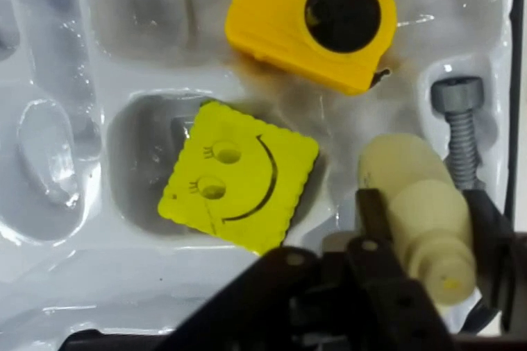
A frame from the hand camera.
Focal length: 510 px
(1) is the yellow sponge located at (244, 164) down or up from the grey screw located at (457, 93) in the frame
Solution: down
(2) So in this shot, is the yellow sponge right or left of the grey screw?
Solution: left
(3) With the gripper camera view in mind, would the yellow sponge be wider than 70 mm? (Y/N)
Solution: N.
